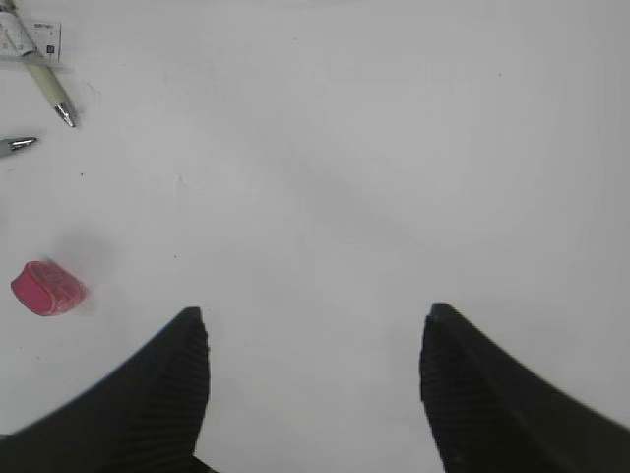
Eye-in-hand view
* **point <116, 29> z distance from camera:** 337 millimetres
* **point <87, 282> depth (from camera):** 345 millimetres
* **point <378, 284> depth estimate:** 353 millimetres
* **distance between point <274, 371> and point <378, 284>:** 100 millimetres
